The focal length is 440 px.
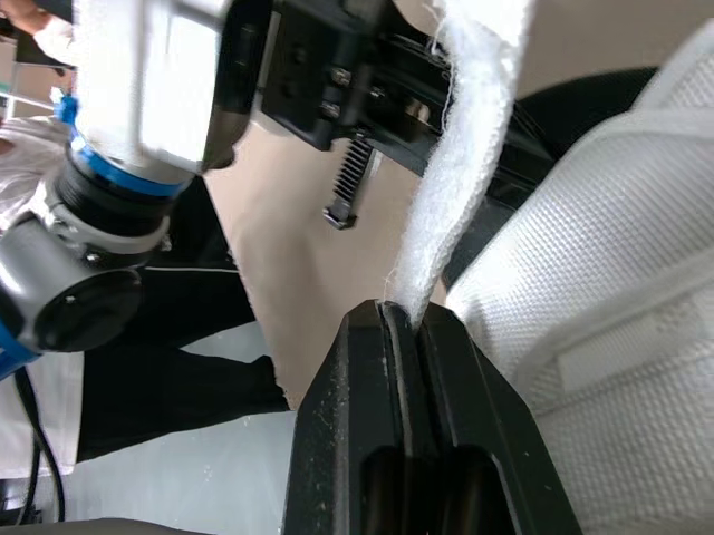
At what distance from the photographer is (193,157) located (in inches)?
4.11

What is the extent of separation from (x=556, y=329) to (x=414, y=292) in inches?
1.29

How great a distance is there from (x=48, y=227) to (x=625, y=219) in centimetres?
24.6

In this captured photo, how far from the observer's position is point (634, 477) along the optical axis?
0.216ft

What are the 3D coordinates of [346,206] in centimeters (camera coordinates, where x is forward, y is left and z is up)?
(17.9, 0.4, 2.7)

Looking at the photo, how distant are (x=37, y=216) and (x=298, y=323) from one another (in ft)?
0.48

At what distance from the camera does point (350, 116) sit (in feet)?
0.44

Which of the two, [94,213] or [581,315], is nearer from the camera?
[581,315]

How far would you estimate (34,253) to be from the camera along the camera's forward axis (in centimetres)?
21.9

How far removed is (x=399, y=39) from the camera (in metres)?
0.14

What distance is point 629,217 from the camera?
3.44 inches

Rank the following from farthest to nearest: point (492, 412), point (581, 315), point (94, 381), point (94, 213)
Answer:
point (94, 381) > point (94, 213) > point (581, 315) > point (492, 412)

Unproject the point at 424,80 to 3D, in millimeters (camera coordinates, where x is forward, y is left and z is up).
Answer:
(130, -21, 57)

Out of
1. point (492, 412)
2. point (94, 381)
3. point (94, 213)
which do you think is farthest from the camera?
point (94, 381)

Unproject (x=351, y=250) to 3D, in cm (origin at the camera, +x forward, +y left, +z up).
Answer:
(23.2, 0.2, 1.2)

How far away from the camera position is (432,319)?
0.08 meters

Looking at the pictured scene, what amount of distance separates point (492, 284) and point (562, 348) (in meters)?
0.03

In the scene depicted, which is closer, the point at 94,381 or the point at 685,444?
the point at 685,444

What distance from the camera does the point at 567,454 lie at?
0.244 feet

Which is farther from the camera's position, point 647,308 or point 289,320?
point 289,320

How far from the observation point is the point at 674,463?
6.3 centimetres

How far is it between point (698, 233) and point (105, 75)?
123mm
